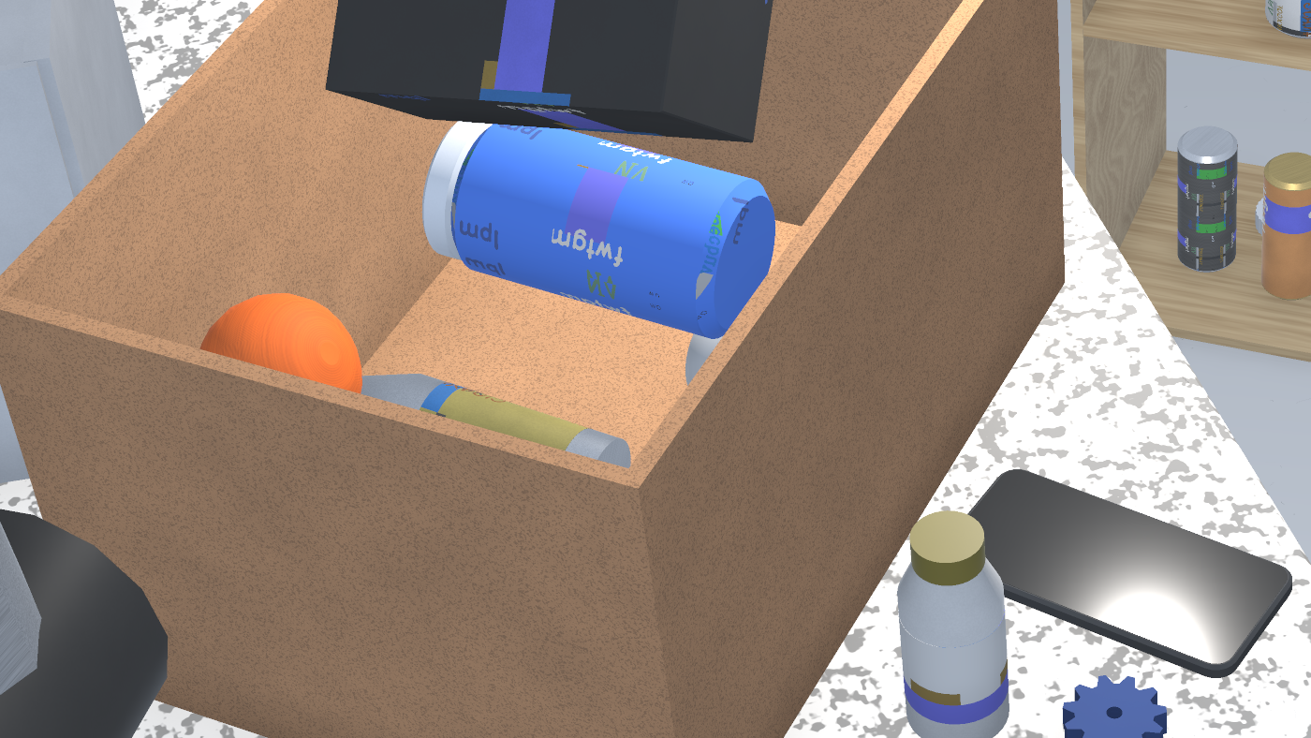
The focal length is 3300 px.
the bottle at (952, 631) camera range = 133 cm
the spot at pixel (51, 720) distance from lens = 115 cm
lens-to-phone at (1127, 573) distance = 143 cm
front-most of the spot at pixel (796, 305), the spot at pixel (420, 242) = The spot at pixel (796, 305)
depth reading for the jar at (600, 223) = 145 cm
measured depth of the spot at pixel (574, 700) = 130 cm
